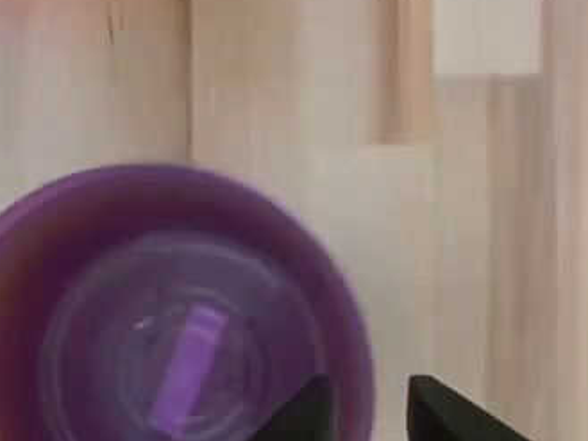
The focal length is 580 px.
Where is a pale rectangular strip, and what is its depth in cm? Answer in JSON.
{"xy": [490, 2], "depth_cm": 22.3}
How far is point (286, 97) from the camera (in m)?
0.223
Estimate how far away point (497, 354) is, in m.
0.223
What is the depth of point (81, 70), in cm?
22.4
